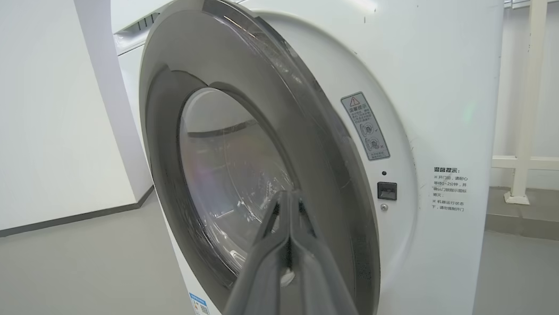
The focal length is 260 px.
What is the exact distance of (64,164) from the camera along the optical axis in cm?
128.9

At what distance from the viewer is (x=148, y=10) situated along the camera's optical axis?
17.32 inches

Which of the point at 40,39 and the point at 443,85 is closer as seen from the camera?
the point at 443,85

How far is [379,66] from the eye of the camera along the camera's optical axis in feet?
0.860

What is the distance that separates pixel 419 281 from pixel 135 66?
56.3cm

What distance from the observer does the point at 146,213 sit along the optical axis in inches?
60.68

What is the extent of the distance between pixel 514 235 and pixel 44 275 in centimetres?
184.0

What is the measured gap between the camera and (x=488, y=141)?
0.754 ft

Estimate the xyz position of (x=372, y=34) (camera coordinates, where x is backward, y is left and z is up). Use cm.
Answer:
(-25.8, -9.2, 12.3)

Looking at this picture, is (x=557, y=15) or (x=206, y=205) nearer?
(x=206, y=205)

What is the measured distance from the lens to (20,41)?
1.115 metres

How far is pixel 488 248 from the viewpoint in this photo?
0.862 meters

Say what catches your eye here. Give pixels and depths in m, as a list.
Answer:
- latch socket (387, 190): 0.309 m

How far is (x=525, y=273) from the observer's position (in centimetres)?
73.7

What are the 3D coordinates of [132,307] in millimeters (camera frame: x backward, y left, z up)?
(-847, 481, -489)

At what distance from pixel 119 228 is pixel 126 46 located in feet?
4.074

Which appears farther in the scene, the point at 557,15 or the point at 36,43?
the point at 36,43

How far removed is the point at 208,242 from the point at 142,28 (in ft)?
1.340
